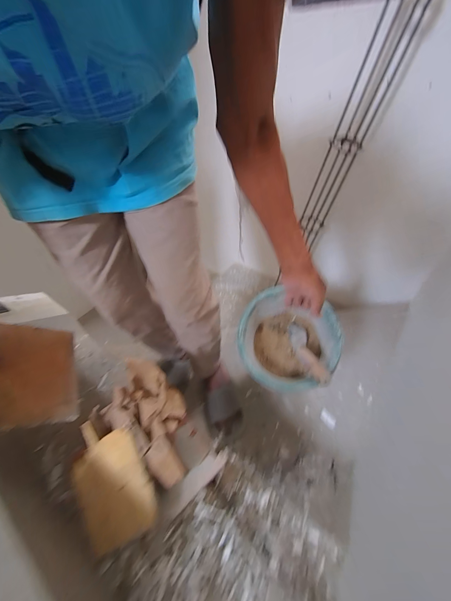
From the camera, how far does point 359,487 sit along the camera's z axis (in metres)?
0.631

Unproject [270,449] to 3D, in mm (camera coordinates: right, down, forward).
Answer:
(128, 424, 699)

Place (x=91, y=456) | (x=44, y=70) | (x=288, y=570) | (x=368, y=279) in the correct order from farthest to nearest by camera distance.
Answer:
(x=368, y=279) > (x=91, y=456) > (x=288, y=570) > (x=44, y=70)

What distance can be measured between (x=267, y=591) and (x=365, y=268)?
0.940 m

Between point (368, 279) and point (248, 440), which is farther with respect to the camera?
point (368, 279)

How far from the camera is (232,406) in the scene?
766 mm

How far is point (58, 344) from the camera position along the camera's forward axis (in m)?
0.540

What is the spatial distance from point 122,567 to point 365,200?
47.21 inches

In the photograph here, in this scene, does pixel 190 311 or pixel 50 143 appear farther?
pixel 190 311

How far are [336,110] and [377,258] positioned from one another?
507 mm

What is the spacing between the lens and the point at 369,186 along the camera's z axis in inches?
35.12

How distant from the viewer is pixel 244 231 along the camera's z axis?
4.351ft

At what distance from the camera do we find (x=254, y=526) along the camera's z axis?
44.9 centimetres

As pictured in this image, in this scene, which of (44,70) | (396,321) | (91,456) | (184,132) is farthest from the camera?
(396,321)

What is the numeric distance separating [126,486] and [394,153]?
1.140 m

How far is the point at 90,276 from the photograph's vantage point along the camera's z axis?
1.466 feet

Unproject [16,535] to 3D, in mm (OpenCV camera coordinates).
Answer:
(-296, 332, 348)

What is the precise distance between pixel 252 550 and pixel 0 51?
25.39 inches

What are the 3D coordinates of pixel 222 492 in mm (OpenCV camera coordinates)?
(-6, 379, 485)

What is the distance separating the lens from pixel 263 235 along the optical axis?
1331mm

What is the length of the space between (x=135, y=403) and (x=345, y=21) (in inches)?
41.81

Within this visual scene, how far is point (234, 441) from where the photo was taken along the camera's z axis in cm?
70.6

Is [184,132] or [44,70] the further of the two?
[184,132]
